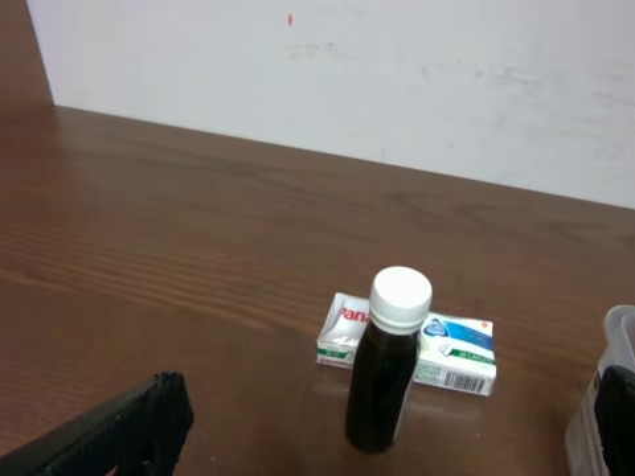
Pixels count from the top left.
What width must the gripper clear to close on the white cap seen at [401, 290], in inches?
1.1in
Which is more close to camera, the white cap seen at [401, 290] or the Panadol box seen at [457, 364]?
the white cap
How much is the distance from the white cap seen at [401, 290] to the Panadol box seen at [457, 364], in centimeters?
10.0cm
